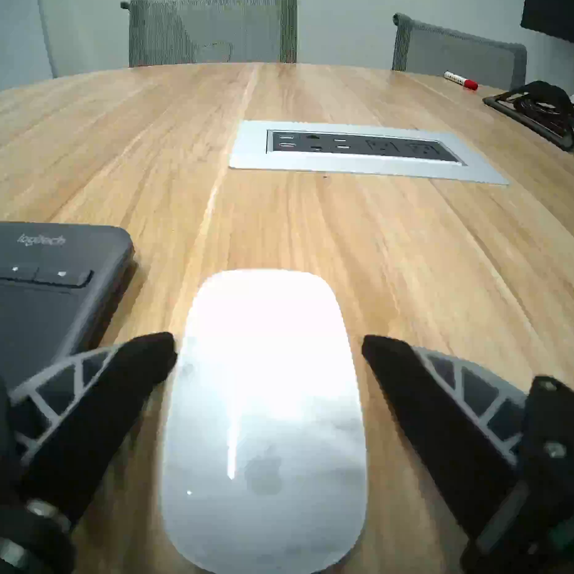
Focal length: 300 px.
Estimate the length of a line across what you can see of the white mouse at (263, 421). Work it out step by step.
True span ≈ 5.5 cm
Edges: (165, 421), (362, 421)
Span in the image = 362 - 165 = 197 px
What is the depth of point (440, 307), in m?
0.14
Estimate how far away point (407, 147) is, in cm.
28.4
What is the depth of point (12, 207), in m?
0.20
